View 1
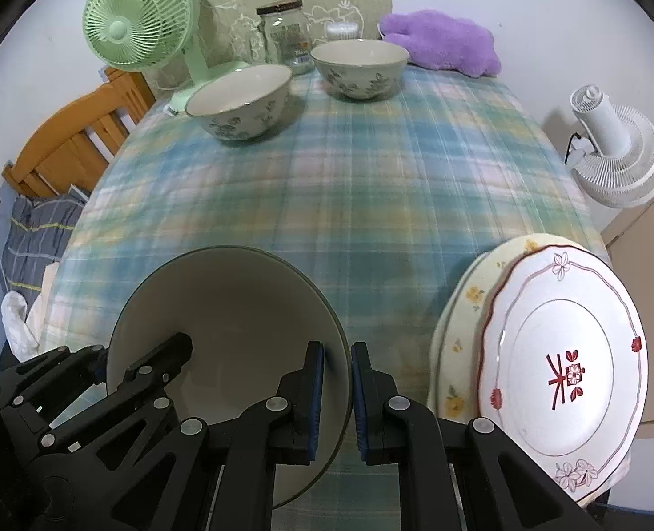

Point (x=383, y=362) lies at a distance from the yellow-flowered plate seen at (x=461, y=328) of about 6cm.
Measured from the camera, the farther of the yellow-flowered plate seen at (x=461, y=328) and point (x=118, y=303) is point (x=118, y=303).
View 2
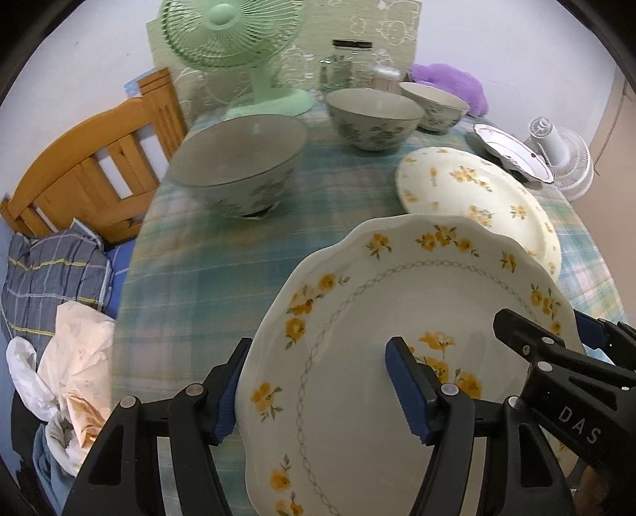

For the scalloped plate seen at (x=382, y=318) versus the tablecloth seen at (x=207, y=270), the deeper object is the tablecloth.
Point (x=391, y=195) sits 24cm from the camera.
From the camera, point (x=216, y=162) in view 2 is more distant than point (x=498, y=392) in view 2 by 10cm.
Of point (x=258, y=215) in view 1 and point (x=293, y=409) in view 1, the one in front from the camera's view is point (x=293, y=409) in view 1.
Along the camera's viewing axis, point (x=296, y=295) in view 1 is 13cm out.
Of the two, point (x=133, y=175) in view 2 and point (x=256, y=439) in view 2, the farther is point (x=133, y=175) in view 2.
